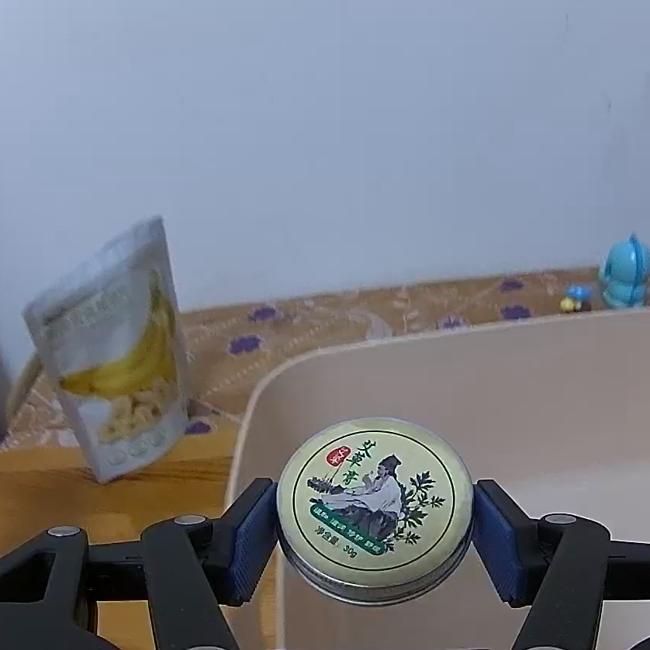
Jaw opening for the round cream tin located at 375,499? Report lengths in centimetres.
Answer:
I'd put it at 4.5 cm.
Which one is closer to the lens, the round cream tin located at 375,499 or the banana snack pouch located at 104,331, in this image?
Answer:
It's the round cream tin.
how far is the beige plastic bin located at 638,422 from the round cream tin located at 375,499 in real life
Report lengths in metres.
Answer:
They're about 0.247 m apart.
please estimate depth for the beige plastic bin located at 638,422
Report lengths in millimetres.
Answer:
That's 322 mm.
